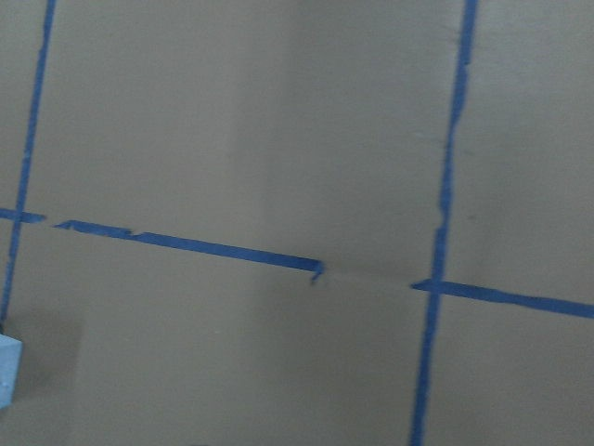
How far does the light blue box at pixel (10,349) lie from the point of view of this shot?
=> 38.7 centimetres
